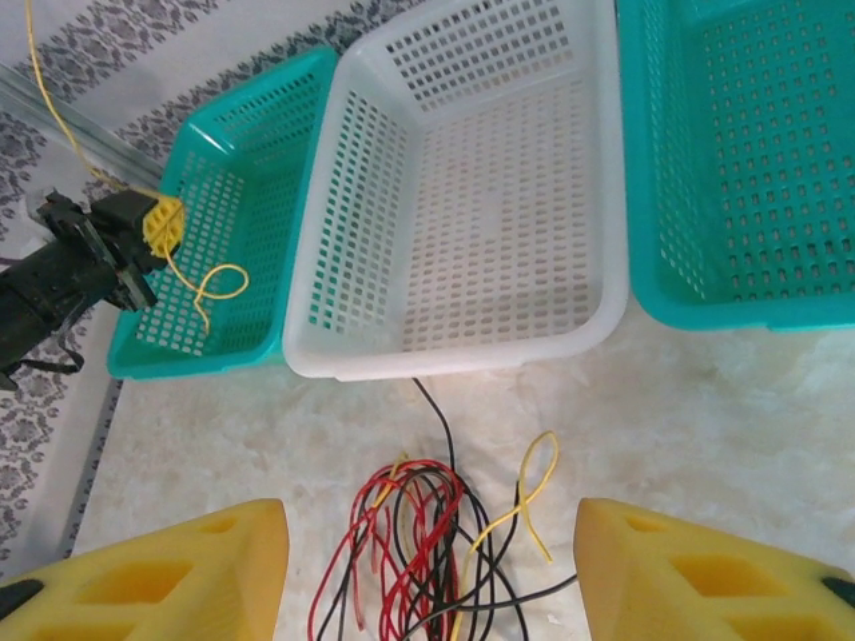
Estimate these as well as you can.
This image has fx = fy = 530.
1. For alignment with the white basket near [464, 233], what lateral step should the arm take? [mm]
Right: 35 mm.
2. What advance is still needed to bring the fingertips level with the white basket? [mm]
409 mm.
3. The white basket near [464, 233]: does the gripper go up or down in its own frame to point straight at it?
Down.
